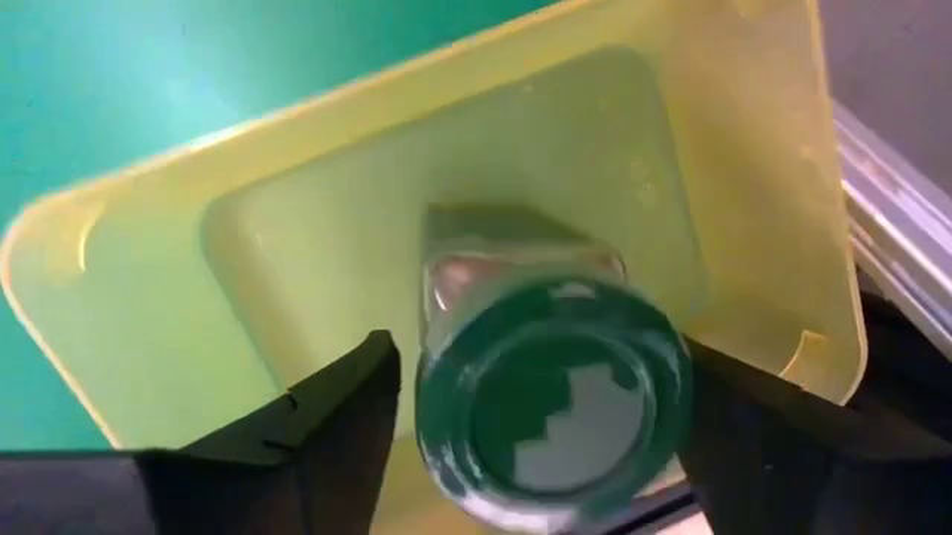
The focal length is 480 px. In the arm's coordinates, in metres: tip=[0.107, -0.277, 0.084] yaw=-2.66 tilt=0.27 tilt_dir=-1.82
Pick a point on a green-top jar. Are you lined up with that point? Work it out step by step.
Green-top jar: at (554, 376)
Where the gripper would land: (524, 356)
Error right in the picture: about -0.004 m
Error up in the picture: about 0.008 m (measured parallel to the ground, though from here the point appears below the landing spot)
Picture right, in the arm's axes = (cos(yaw), sin(yaw)) = (cos(-2.66), sin(-2.66)) = (-0.886, -0.463)
Picture up, in the arm's axes = (-sin(yaw), cos(yaw)) = (0.463, -0.886)
Move = error right * picture right + error up * picture up = -0.004 * (-0.886, -0.463) + 0.008 * (0.463, -0.886) = (0.007, -0.005) m
Goal = tip + move = (0.107, -0.277) + (0.007, -0.005) = (0.114, -0.282) m
Distance to move = sqrt(0.007^2 + (-0.005)^2) = 0.009 m
Lined up (within 0.02 m)? 0.009 < 0.02, so yes
